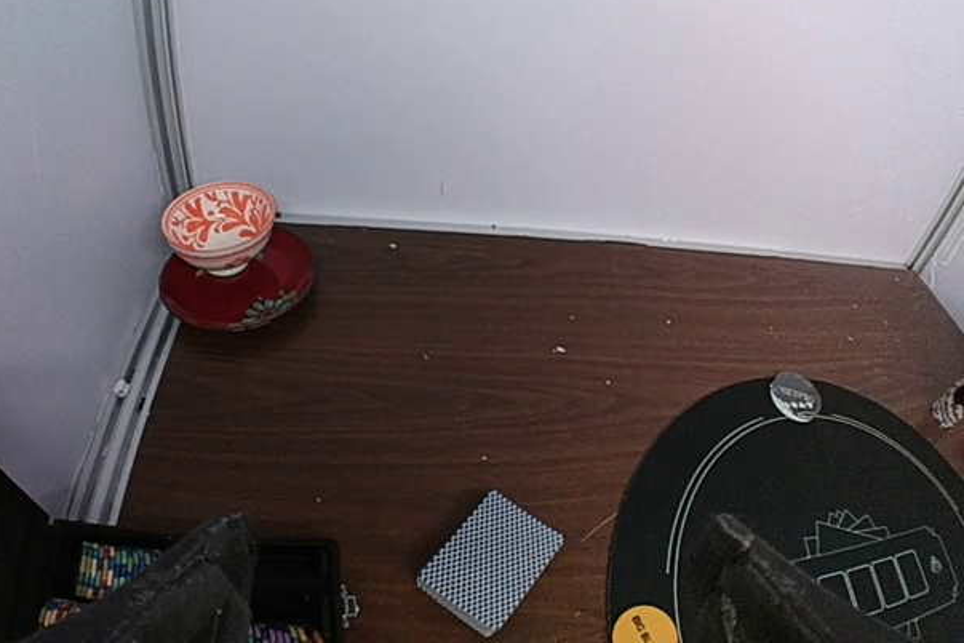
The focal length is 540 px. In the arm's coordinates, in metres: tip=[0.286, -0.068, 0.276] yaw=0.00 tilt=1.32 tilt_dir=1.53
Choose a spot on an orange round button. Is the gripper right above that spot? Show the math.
Orange round button: pixel (641, 623)
Going straight down, the gripper lands: below the picture
Offset right in the picture ≈ 0.156 m
Offset up in the picture ≈ 0.049 m
Picture right, in the arm's axes = (cos(yaw), sin(yaw)) = (cos(0.00), sin(0.00)) = (1.000, 0.000)
Picture up, in the arm's axes = (-sin(yaw), cos(yaw)) = (0.000, 1.000)
Move = offset right · picture right + offset up · picture up = 0.156 · (1.000, 0.000) + 0.049 · (0.000, 1.000) = (0.156, 0.049) m
Target = tip + move = (0.286, -0.068) + (0.156, 0.049) = (0.442, -0.019) m
Distance to move = √(0.156² + 0.049²) = 0.164 m
Lined up (within 0.02 m)? 0.164 ≥ 0.02, so no
